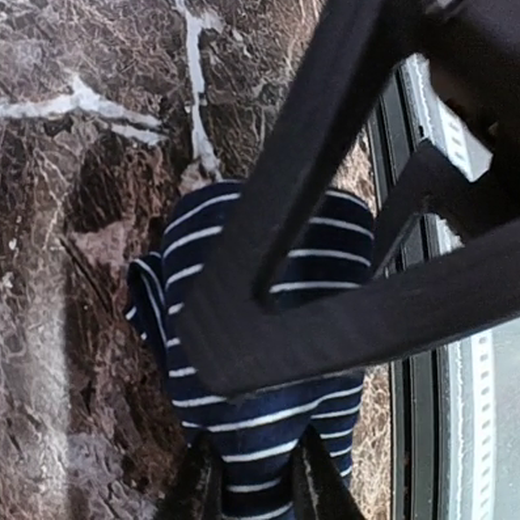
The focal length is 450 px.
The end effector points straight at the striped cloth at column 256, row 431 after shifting 0.0 inches to the left and 0.8 inches up.
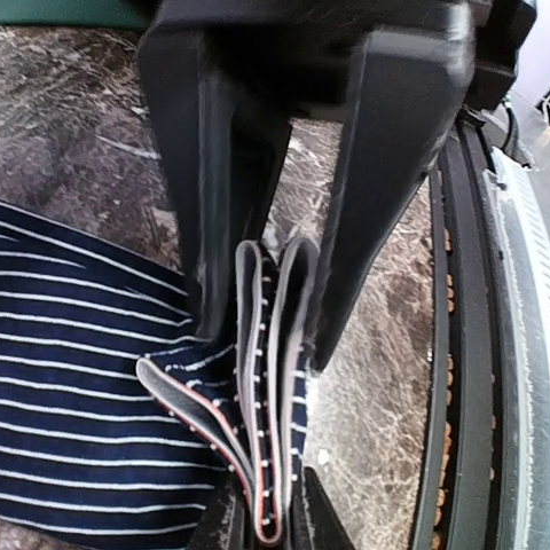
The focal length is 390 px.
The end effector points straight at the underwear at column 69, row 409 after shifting 2.2 inches to the left and 0.5 inches up.
